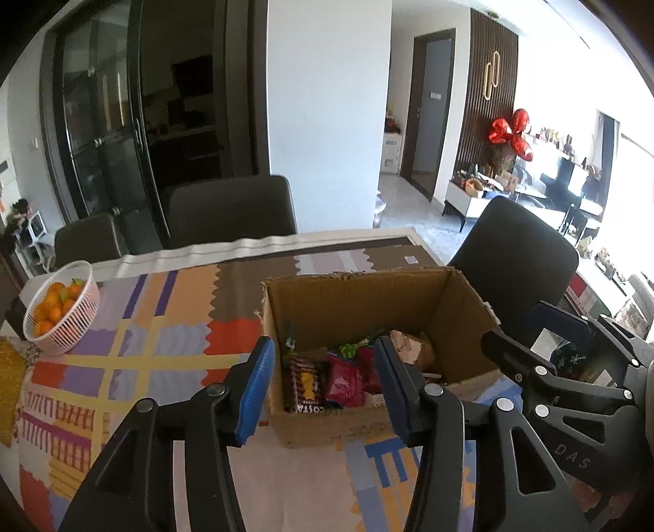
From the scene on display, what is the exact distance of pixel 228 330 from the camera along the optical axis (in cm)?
39.0

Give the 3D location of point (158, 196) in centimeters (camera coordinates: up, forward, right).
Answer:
(50.2, 124.3, -101.9)

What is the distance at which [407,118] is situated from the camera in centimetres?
274.1

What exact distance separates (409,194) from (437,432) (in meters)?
3.113

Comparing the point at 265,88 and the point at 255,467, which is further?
the point at 265,88

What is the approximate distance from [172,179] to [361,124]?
2.790m

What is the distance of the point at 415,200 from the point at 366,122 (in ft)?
5.798

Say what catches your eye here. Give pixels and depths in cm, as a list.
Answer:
- open cardboard box (360,291): 28.5 cm
- striped Costa packet (305,383): 29.1 cm
- table (235,293): 45.6 cm
- magenta packet (343,383): 29.1 cm

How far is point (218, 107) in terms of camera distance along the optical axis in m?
1.110

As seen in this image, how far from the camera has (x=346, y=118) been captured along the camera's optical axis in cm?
107.2

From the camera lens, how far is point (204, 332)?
38.3cm

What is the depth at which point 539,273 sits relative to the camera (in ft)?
1.687

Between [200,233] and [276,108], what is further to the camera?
[276,108]

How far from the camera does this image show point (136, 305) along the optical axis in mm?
416

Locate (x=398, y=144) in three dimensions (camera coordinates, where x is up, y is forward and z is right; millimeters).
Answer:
(1860, 3042, 1034)

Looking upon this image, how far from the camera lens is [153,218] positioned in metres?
1.302

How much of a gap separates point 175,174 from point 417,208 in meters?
3.035

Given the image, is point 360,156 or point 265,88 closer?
point 265,88
